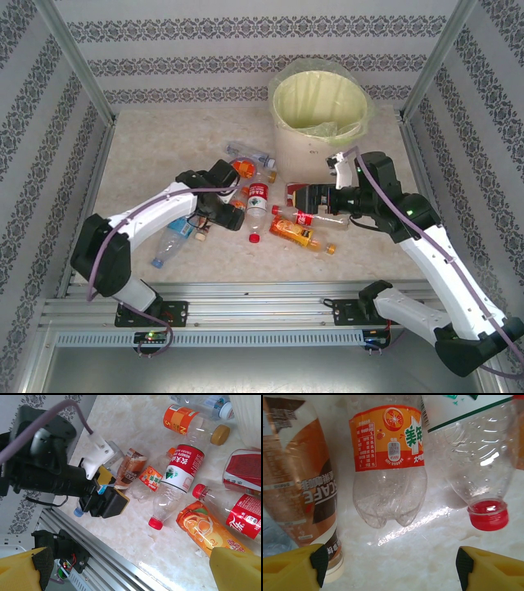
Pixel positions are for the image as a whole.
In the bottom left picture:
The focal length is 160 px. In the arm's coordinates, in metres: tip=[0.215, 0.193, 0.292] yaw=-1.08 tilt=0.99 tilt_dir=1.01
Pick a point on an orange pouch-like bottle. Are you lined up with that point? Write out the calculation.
Orange pouch-like bottle: at (204, 529)
Going straight down, the gripper lands at: (218, 554)
Offset right in the image ~ -0.006 m
Offset up in the image ~ 0.040 m
Image right, in the arm's axes = (cos(yaw), sin(yaw)) = (cos(-1.08), sin(-1.08)) = (0.471, -0.882)
Image up, in the arm's axes = (-sin(yaw), cos(yaw)) = (0.882, 0.471)
Move = offset right * image right + offset up * image up = -0.006 * (0.471, -0.882) + 0.040 * (0.882, 0.471) = (0.032, 0.024) m
New position = tip + move = (0.215, 0.193) + (0.032, 0.024) = (0.247, 0.217) m
Length of the move = sqrt(0.032**2 + 0.024**2) = 0.040 m
Lined up (within 0.02 m)? 0.040 >= 0.02, so no
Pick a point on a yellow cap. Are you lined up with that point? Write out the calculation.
Yellow cap: at (220, 435)
Going straight down, the gripper lands at: (218, 554)
Offset right in the image ~ 0.052 m
Offset up in the image ~ 0.226 m
Image right, in the arm's axes = (cos(yaw), sin(yaw)) = (cos(-1.08), sin(-1.08)) = (0.471, -0.882)
Image up, in the arm's axes = (-sin(yaw), cos(yaw)) = (0.882, 0.471)
Move = offset right * image right + offset up * image up = 0.052 * (0.471, -0.882) + 0.226 * (0.882, 0.471) = (0.224, 0.061) m
New position = tip + move = (0.215, 0.193) + (0.224, 0.061) = (0.439, 0.254) m
Length of the move = sqrt(0.224**2 + 0.061**2) = 0.232 m
Lined up (within 0.02 m)? 0.232 >= 0.02, so no
